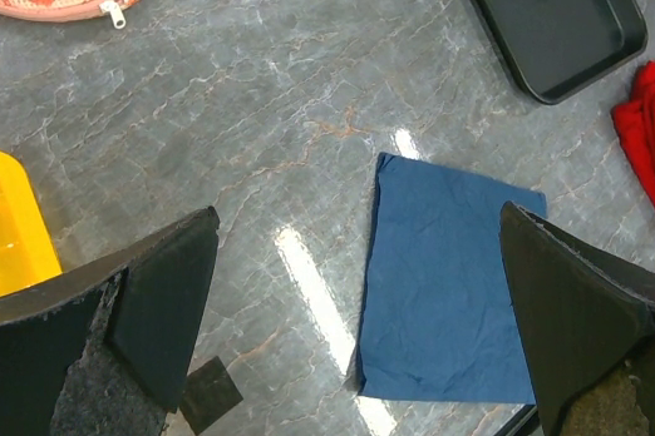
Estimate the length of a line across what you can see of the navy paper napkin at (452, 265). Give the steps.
True span ≈ 19.8 cm
Edge pixels: (444, 399), (458, 171)
Span in pixels = √((458 - 444)² + (399 - 171)²) = 228 px
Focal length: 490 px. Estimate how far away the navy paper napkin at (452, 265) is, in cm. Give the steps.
Depth = focal length × true span / span in pixels = 490 × 19.8 / 228 = 42.6 cm
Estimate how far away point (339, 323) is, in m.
0.385
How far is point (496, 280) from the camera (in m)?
0.456
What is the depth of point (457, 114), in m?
0.474
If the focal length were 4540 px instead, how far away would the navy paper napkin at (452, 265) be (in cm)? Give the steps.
Depth = focal length × true span / span in pixels = 4540 × 19.8 / 228 = 394.3 cm
